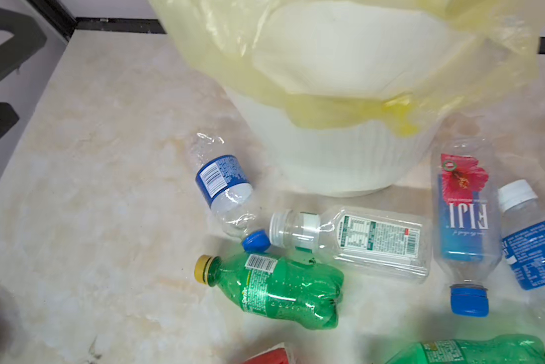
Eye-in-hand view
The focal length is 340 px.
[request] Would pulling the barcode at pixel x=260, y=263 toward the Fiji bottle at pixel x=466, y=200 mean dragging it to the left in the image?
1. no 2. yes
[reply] 1.
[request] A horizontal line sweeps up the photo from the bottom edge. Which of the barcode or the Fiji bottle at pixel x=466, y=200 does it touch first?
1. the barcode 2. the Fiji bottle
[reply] 1.
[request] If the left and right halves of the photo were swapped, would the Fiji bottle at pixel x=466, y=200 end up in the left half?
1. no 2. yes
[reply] 2.
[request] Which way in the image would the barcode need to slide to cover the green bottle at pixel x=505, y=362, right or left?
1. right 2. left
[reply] 1.
